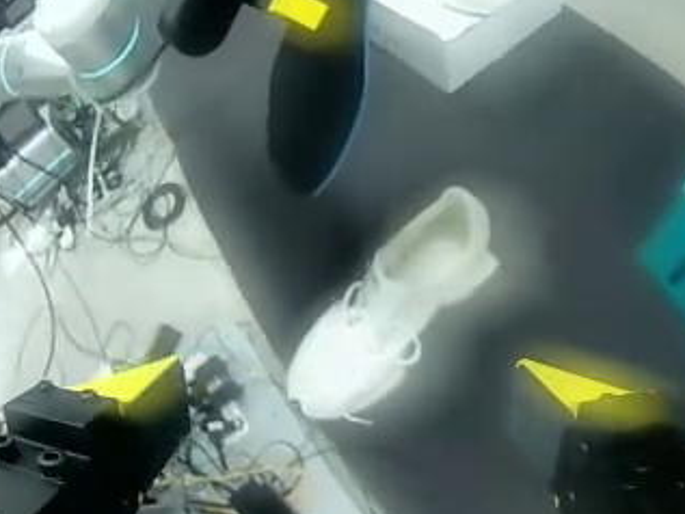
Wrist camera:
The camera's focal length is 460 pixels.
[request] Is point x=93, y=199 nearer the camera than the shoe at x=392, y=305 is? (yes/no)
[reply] No
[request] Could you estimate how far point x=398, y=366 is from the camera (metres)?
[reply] 0.461 m
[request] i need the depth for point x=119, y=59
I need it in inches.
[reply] 17.2 in
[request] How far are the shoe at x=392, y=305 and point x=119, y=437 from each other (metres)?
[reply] 0.348 m
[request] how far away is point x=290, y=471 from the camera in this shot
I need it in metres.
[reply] 1.095 m
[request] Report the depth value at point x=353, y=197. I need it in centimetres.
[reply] 59.6 cm
